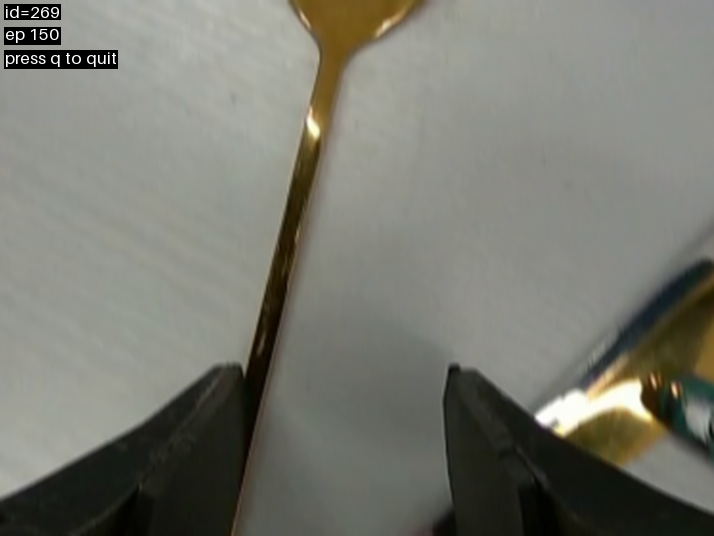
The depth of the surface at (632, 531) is 2.6 inches.
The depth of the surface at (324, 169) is 6.0 inches.
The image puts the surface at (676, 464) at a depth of 6.2 inches.
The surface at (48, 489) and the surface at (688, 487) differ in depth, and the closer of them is the surface at (48, 489).
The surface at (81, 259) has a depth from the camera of 6.0 inches.
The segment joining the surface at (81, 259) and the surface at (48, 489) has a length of 3.0 inches.
